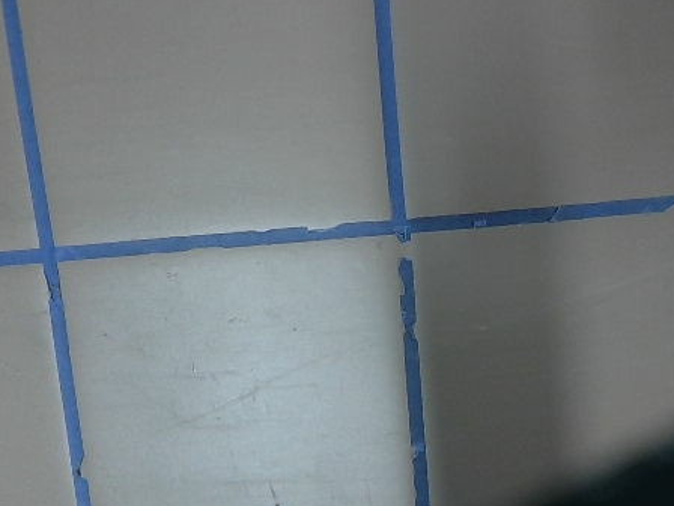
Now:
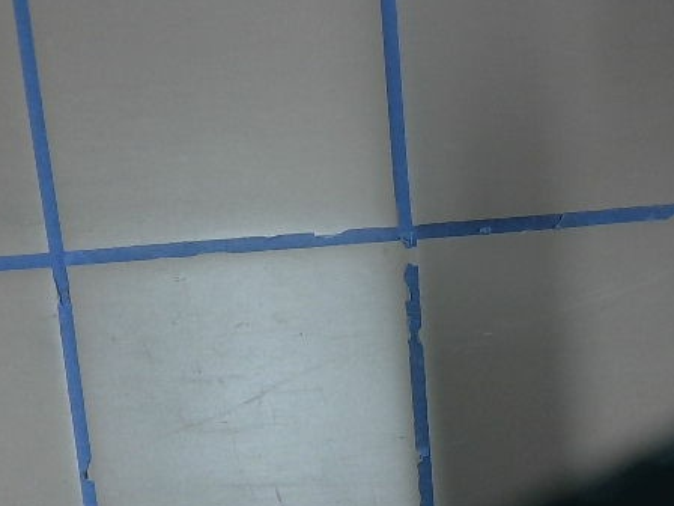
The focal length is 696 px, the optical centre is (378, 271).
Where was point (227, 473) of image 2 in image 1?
[221, 470]
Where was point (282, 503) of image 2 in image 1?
[276, 500]
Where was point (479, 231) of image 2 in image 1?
[473, 224]
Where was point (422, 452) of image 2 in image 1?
[417, 448]
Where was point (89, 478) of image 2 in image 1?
[82, 475]
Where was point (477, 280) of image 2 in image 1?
[472, 274]
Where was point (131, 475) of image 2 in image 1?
[124, 472]
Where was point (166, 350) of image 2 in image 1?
[158, 346]
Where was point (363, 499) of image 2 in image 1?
[358, 495]
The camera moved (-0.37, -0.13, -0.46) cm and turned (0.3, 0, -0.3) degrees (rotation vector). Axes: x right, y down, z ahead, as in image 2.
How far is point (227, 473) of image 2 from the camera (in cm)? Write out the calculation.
In image 1: (221, 470)
Lens distortion: small
With the camera's turn undone = (221, 470) rotated by (-0.3, 0, 0.3) degrees = (220, 473)
Parallax in x = 220 - 227 = -7 px, too small to triangulate
Estimated depth ≈ 49.3 cm
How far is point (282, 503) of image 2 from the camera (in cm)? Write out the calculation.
In image 1: (276, 500)
Lens distortion: small
With the camera's turn undone = (276, 500) rotated by (-0.3, 0, 0.3) degrees = (275, 504)
Parallax in x = 275 - 282 = -7 px, too small to triangulate
Estimated depth ≈ 49.6 cm
